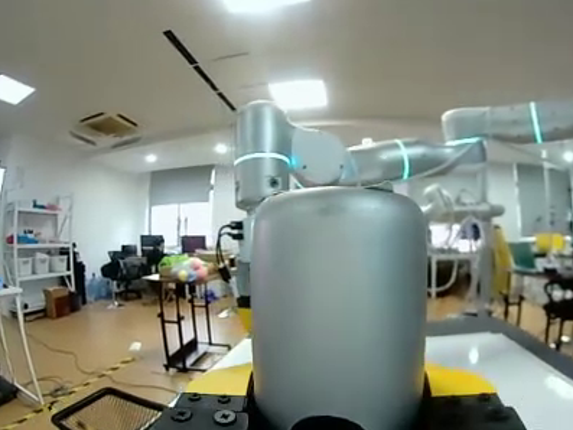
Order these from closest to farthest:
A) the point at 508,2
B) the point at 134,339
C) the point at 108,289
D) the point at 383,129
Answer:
the point at 508,2 < the point at 134,339 < the point at 383,129 < the point at 108,289

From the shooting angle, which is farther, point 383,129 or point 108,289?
point 108,289

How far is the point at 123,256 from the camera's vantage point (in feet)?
16.596

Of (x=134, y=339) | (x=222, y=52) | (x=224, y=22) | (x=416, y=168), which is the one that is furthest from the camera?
(x=134, y=339)

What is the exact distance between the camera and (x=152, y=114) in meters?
3.587

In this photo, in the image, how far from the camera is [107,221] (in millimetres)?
4927

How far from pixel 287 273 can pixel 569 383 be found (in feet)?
1.614

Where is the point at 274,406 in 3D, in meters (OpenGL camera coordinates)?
(-0.005, -0.050, -0.070)

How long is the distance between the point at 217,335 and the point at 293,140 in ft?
9.811

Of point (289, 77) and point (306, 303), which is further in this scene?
point (289, 77)

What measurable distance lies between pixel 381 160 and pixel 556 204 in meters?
4.897

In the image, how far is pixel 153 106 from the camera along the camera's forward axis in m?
3.360

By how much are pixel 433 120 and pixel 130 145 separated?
15.052 feet

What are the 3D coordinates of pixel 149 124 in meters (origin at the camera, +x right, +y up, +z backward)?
(-1.969, 1.265, -3.882)

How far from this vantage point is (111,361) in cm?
212.2

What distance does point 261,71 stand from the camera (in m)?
2.835

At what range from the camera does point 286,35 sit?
2.227 meters

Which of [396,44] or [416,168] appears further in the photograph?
[396,44]

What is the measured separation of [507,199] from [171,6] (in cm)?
522.0

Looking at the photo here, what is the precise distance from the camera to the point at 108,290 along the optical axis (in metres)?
4.762

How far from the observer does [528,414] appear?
0.726ft

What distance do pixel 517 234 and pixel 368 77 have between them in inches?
141.12

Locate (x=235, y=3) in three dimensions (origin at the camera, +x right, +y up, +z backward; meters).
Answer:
(-0.414, 1.425, -1.700)
